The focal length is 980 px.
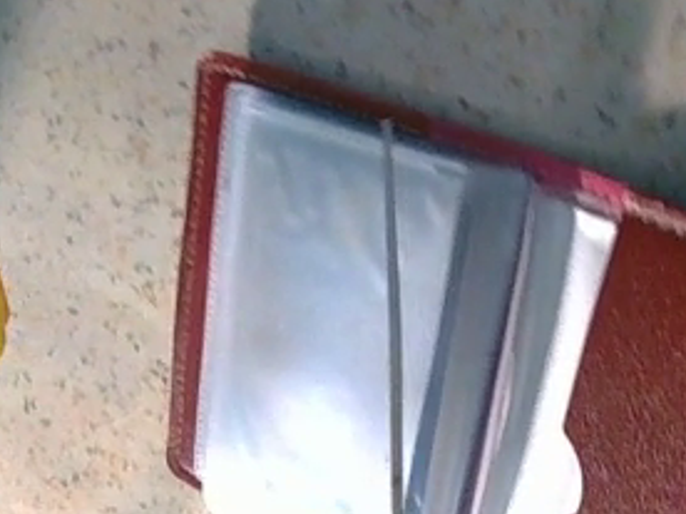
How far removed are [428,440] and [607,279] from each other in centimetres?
4.6

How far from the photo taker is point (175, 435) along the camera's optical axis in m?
0.237

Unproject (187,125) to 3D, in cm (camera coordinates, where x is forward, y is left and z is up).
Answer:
(22.4, 3.5, 3.0)

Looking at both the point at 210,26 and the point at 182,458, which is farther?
the point at 182,458

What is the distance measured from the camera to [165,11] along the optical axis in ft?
0.730

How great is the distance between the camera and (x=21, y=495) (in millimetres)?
315

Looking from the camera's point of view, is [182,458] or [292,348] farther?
[182,458]

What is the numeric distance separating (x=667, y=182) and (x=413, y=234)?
0.141 ft

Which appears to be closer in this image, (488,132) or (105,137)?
(488,132)

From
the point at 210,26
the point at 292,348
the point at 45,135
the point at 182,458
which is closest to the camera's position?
the point at 292,348

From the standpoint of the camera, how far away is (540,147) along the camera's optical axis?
6.35 inches

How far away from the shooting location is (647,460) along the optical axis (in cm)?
14.9

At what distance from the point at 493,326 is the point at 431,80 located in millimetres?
46

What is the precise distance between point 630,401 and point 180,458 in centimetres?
12.5

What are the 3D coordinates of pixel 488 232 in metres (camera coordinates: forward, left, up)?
(0.160, -0.024, 0.004)

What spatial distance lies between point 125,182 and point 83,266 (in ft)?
0.110

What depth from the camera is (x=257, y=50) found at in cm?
20.4

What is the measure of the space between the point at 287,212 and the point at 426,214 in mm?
33

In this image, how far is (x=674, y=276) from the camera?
14.1 centimetres

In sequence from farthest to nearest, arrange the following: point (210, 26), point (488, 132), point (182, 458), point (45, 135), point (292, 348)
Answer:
point (45, 135), point (182, 458), point (210, 26), point (292, 348), point (488, 132)

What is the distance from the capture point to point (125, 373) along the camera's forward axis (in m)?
0.260

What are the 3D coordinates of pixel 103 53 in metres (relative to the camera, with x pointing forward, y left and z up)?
(0.242, 0.058, 0.049)

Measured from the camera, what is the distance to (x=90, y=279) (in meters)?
0.263
